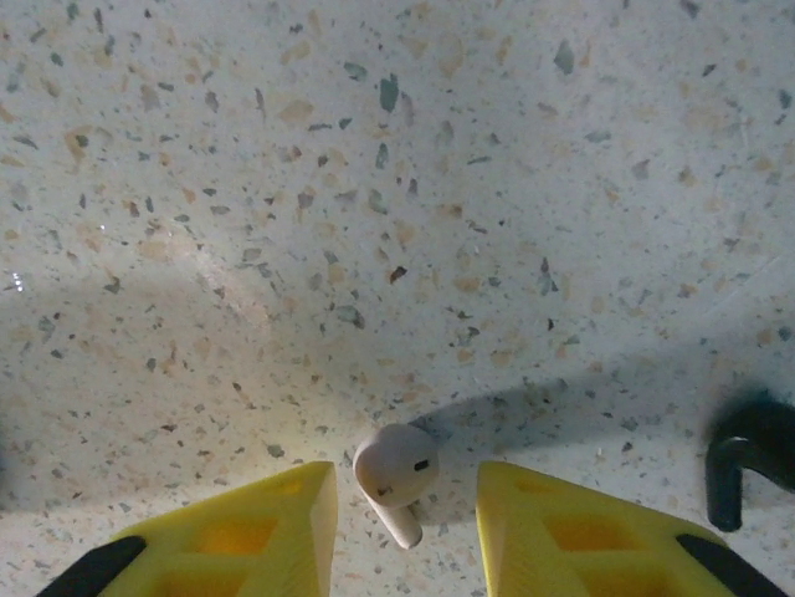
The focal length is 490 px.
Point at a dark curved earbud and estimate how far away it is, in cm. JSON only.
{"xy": [754, 438], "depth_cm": 8.8}
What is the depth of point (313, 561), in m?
0.072
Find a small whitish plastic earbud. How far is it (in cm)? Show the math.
Position in the image: (395, 463)
Endpoints: (372, 504), (437, 461)
Apparent size = √((437 - 372)² + (504 - 461)²) = 78 px
Actual size ≈ 1.5 cm
Depth = focal length × actual size / apparent size = 490 × 1.5 / 78 = 9.4 cm
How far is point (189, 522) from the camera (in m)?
0.067
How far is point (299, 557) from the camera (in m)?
0.064
